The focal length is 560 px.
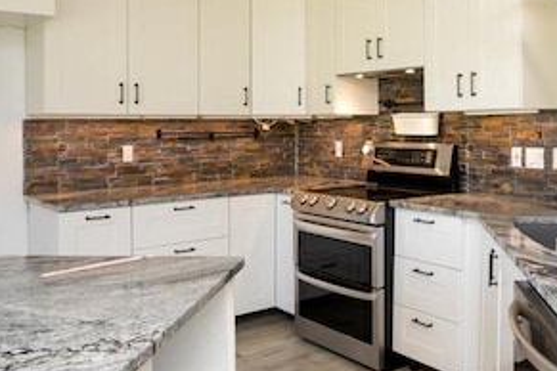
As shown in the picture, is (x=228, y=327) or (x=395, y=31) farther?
(x=395, y=31)

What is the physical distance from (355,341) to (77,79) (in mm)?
2219

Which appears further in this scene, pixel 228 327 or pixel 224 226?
pixel 224 226

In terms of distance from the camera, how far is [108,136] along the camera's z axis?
388 cm

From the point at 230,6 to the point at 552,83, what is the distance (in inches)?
89.0

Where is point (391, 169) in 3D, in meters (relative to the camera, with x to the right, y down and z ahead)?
(0.74, -0.11, 3.56)

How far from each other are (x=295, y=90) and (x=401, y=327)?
1.80m

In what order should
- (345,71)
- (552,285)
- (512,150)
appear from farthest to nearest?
(345,71), (512,150), (552,285)

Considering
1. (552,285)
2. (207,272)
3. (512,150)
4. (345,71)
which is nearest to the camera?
(552,285)

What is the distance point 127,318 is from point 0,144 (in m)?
2.66

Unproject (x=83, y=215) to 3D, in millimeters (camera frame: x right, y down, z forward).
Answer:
(-1043, 139, 3305)

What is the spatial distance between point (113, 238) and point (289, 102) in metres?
1.47

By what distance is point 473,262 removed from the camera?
2609 millimetres

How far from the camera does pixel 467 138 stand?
324 centimetres

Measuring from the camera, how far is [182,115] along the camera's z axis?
12.6ft

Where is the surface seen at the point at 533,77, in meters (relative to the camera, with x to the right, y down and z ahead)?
(1.26, -0.53, 2.57)

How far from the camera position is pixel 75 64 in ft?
11.3

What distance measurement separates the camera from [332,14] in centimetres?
365

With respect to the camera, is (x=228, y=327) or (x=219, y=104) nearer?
(x=228, y=327)

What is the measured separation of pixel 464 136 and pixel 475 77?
23.5 inches

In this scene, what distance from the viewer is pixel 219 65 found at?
3.90 m

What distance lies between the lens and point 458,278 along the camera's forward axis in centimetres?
269

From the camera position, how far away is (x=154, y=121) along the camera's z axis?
4025 millimetres
